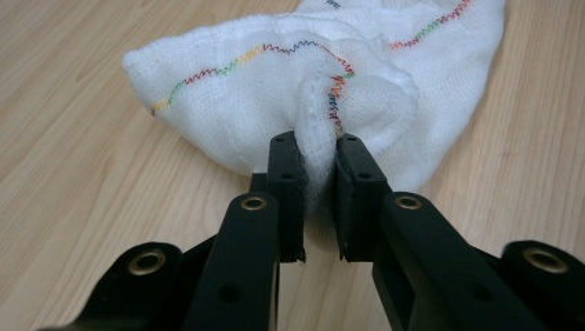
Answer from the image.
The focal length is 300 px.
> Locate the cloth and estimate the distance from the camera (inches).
(242, 104), 4.9 in
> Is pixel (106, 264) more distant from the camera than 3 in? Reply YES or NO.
YES
